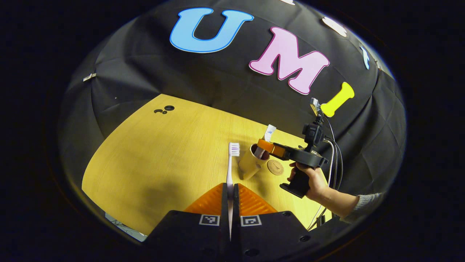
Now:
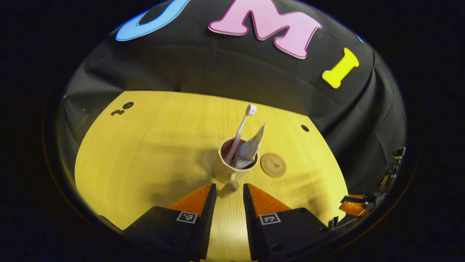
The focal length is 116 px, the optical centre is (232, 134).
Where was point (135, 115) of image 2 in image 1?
[176, 117]
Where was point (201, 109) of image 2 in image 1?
[228, 124]
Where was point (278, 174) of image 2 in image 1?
[277, 174]
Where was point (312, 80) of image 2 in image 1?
[311, 111]
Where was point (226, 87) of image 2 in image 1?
[248, 110]
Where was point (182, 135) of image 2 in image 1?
[217, 140]
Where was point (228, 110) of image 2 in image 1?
[247, 127]
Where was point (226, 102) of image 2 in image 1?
[245, 121]
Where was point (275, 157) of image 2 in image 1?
[277, 163]
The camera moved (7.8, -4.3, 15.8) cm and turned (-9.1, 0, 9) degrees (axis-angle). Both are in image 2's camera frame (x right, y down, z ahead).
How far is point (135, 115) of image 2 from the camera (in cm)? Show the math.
In image 1: (176, 117)
Lens distortion: too large to triangulate
Estimated depth ≈ 30.4 cm
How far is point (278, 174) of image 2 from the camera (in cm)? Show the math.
In image 1: (277, 174)
Lens distortion: too large to triangulate
Estimated depth ≈ 29.2 cm
